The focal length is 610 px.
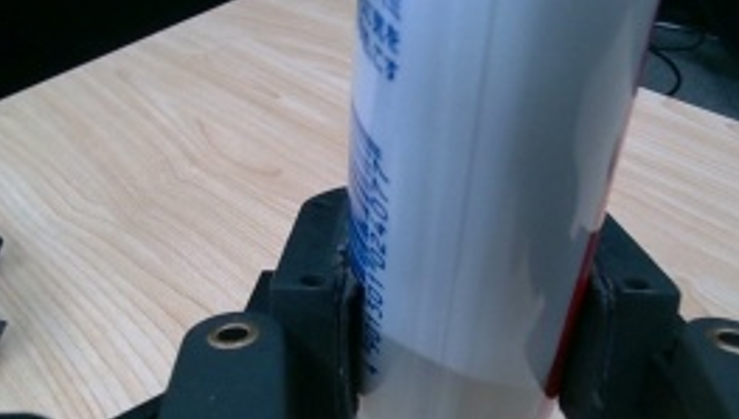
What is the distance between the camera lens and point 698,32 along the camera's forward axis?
1846 millimetres

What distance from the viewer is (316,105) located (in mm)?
459

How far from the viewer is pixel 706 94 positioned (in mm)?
1619

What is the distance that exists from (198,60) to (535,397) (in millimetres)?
501

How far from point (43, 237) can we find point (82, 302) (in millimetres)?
69

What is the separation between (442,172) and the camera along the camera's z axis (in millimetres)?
63

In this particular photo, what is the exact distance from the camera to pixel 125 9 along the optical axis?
0.896 m

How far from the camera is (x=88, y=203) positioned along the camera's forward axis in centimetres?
39.5

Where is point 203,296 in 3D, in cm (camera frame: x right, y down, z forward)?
(-8.7, 4.6, 32.8)

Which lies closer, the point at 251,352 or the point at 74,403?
the point at 251,352

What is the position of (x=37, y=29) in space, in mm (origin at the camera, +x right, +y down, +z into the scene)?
(-431, -234, 817)

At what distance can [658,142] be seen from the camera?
39.3 centimetres

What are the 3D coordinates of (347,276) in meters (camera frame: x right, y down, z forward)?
(-0.003, 0.009, 0.080)

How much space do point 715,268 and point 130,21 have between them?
856mm

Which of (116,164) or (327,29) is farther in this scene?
(327,29)

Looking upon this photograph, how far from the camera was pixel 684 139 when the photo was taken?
39.4 centimetres

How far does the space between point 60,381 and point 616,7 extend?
31.4 centimetres

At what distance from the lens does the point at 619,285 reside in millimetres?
72

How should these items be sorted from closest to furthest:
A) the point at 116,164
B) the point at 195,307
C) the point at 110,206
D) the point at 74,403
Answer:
the point at 74,403 < the point at 195,307 < the point at 110,206 < the point at 116,164

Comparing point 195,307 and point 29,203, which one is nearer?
point 195,307

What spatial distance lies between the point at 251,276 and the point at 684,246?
0.236 m

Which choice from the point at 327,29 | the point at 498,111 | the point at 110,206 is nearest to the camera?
the point at 498,111

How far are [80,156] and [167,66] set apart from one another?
4.95 inches
